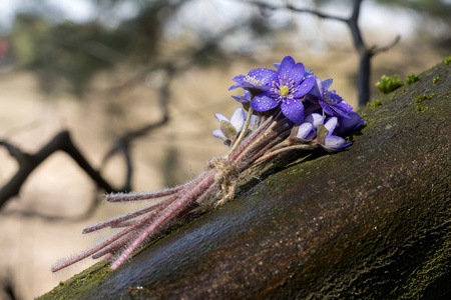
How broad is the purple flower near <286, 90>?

approximately 0.021m

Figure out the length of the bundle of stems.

approximately 0.105m

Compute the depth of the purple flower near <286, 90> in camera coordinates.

approximately 0.235m

